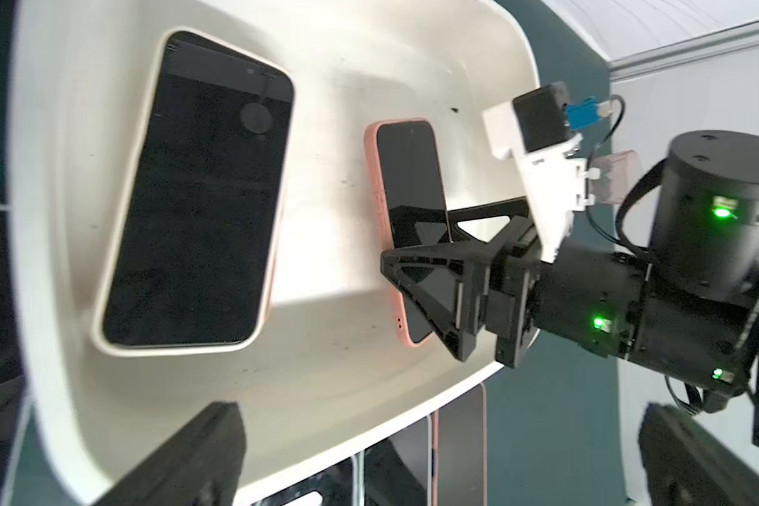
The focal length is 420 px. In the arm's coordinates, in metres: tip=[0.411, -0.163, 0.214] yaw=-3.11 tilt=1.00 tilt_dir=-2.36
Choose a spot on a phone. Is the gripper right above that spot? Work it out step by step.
Phone: at (189, 293)
Going straight down, the gripper lands at: (189, 337)
Offset right in the picture ≈ -0.001 m
Offset up in the picture ≈ 0.020 m
Picture right, in the arm's axes = (cos(yaw), sin(yaw)) = (cos(-3.11), sin(-3.11)) = (-1.000, -0.032)
Picture up, in the arm's axes = (-sin(yaw), cos(yaw)) = (0.032, -1.000)
Move = offset right * picture right + offset up * picture up = -0.001 * (-1.000, -0.032) + 0.020 * (0.032, -1.000) = (0.002, -0.020) m
Target = tip + move = (0.411, -0.163) + (0.002, -0.020) = (0.413, -0.183) m
Length of the move = sqrt(0.002^2 + (-0.020)^2) = 0.02010 m
Lined up (within 0.02 m)? 0.02010 >= 0.02, so no
